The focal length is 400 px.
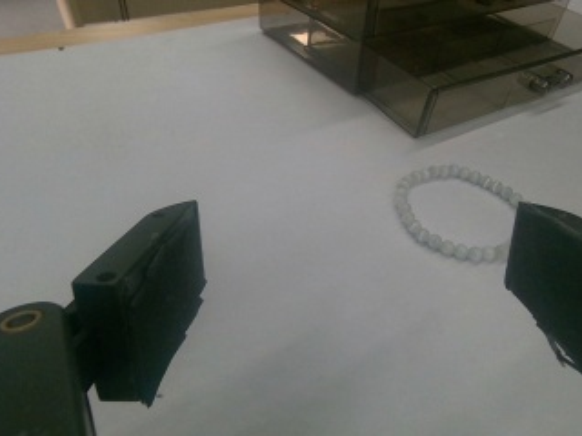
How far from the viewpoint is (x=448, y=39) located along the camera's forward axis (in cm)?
27.5

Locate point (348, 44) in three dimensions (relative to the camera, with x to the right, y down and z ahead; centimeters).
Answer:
(3.7, -11.0, 24.7)

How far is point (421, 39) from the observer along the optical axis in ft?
0.86

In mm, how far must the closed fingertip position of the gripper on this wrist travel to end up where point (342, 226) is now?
65

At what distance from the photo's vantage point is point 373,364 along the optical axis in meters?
0.13

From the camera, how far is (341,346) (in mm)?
133

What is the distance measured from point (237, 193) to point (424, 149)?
109 millimetres

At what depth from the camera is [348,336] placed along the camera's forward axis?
0.446 feet

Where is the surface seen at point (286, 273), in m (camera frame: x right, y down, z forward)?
(-0.001, 0.022, 0.156)

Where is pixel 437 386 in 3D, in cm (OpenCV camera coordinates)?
(4.7, 5.4, 12.3)

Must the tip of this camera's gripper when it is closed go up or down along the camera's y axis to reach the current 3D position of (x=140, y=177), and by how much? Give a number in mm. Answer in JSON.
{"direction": "up", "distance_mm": 22}

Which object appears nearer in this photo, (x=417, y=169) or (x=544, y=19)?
(x=417, y=169)

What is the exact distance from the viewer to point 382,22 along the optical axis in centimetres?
23.6

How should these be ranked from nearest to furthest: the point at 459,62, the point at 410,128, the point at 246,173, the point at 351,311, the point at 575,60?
1. the point at 351,311
2. the point at 246,173
3. the point at 410,128
4. the point at 575,60
5. the point at 459,62

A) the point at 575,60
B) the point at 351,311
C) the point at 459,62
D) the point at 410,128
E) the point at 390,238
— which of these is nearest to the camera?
the point at 351,311

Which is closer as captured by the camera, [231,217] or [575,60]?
[231,217]

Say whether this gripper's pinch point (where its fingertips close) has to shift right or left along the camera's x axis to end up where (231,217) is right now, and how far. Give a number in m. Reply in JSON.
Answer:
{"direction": "left", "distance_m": 0.043}

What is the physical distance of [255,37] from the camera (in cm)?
33.5

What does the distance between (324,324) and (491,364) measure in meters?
0.06

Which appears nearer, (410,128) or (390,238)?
(390,238)

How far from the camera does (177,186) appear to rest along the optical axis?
0.19 meters

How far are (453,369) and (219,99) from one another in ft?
0.68

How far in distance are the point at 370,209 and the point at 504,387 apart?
90mm

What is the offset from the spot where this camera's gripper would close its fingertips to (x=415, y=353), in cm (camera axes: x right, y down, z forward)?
(2.6, 4.4, 2.1)

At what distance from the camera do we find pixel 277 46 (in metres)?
0.32

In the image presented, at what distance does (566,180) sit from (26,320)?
23.8 cm

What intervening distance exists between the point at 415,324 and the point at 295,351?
4.4 centimetres
